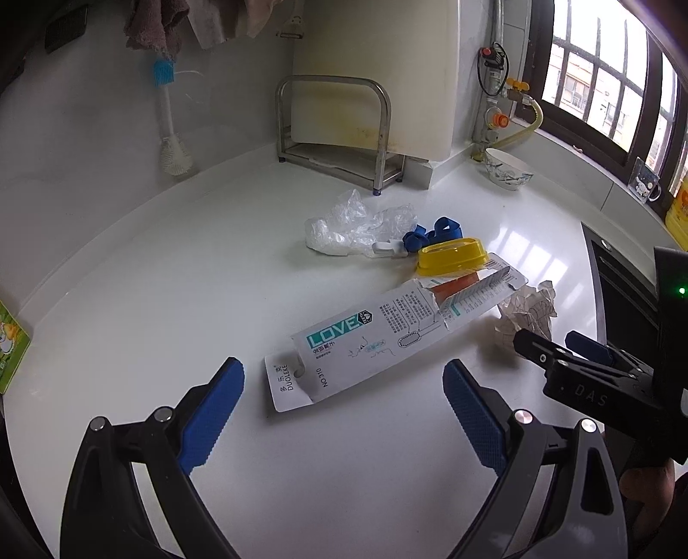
**Question:** Determine whether the spot at pixel column 489, row 108 or the spot at pixel column 525, row 391 is closer to the camera.
**Answer:** spot at pixel column 525, row 391

**Question:** Guess how far the spot at pixel column 501, row 184 is from the lens. (in cm) Leave out the unit.
**Answer:** 44.1

**Question:** Find the distance between the spot at pixel column 222, row 419 and the camera. (in cm) Leave out the unit.
**Answer:** 8.4

**Question:** Depth of the spot at pixel column 263, row 70 from the viewer (cm)? Leave out the unit.
**Answer:** 30.2

**Question:** Given the spot at pixel column 341, row 189 and the spot at pixel column 229, row 395, return the one farther from the camera.
**Answer:** spot at pixel column 341, row 189

**Question:** what's the real distance the spot at pixel column 501, row 184 to the spot at pixel column 263, row 70
(in cm) Leave out the unit.
**Answer:** 49.5

**Question:** How far is the spot at pixel column 489, row 108 to the spot at pixel column 229, row 395 (cm)? Leave out the unit.
**Answer:** 65.8

